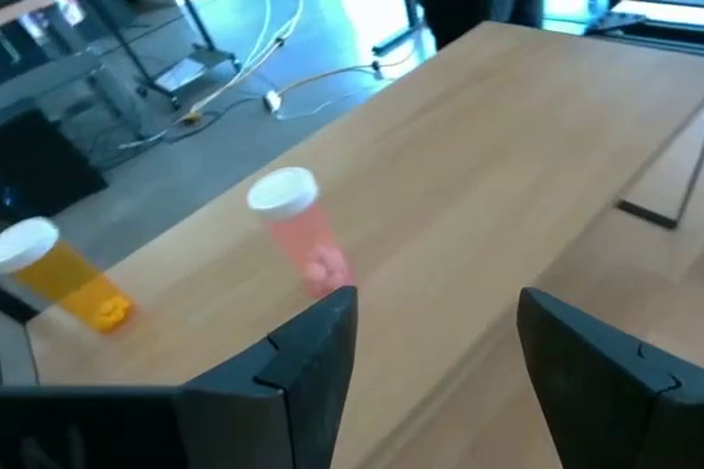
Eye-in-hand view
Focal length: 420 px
<question>is the small orange bottle near (26, 254) thinner than 0.4 in across</question>
<answer>No</answer>
<question>Estimate the camera's range to the small orange bottle near (26, 254).</question>
<answer>6.9 in</answer>
